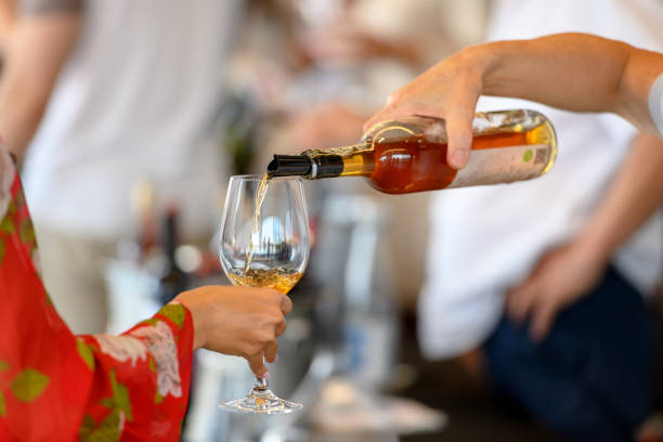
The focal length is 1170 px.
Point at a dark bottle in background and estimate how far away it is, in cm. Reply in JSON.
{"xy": [170, 263], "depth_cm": 189.2}
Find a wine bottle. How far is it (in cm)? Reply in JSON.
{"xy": [426, 153], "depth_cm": 119.2}
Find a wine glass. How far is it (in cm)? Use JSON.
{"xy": [264, 254], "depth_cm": 117.7}
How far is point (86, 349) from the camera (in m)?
1.021
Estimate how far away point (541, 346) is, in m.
2.009
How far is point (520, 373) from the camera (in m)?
2.056
